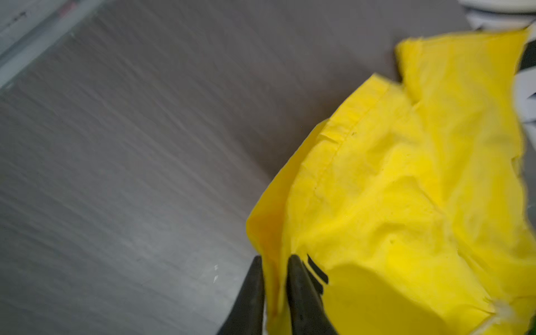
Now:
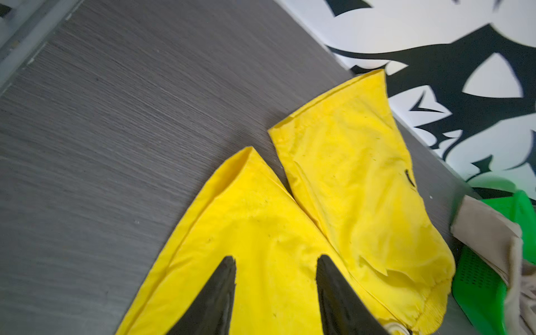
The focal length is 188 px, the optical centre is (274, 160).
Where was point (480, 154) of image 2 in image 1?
out of view
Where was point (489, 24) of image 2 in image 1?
out of view
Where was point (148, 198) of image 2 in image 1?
[279, 75]
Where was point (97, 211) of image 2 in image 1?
[241, 68]
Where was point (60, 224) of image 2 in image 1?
[214, 66]
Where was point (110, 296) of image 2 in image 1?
[235, 148]
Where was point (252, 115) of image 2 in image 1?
[377, 37]
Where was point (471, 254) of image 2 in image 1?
out of view
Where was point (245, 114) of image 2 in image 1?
[371, 33]
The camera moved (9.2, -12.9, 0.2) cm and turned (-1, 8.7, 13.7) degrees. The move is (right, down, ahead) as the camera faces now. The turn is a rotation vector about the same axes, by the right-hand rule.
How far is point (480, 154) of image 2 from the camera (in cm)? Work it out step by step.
In image 1: out of view, so can't triangulate
Depth ≈ 50.2 cm
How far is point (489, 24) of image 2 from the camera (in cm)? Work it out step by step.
In image 1: out of view, so can't triangulate
Depth ≈ 27.2 cm
